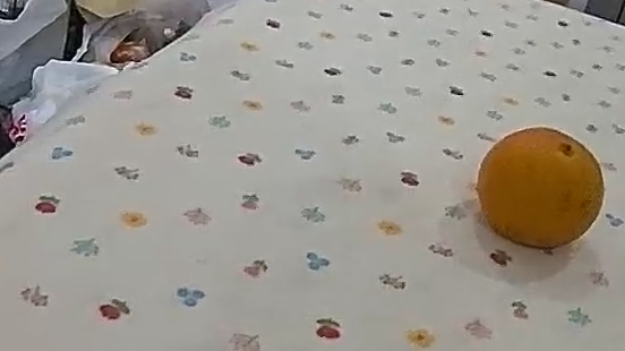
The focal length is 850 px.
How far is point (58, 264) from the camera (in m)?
0.217
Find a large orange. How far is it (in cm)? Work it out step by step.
Position in the image: (541, 190)
Opposite edges: (477, 188), (604, 188)
Size in the image = 604 - 477 = 127 px
Physical size: about 4.3 cm
Distance = focal length * physical size / size in the image = 850 * 4.3 / 127 = 28.8 cm
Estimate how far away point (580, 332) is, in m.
0.246
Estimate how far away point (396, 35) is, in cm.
40.4
